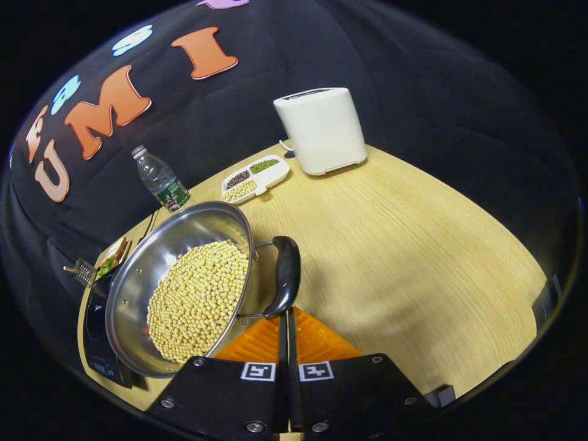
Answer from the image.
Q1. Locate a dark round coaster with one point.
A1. I can't tell, because I don't see any dark round coaster.

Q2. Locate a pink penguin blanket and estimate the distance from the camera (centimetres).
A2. There isn't a pink penguin blanket in this view.

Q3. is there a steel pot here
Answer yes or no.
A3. Yes.

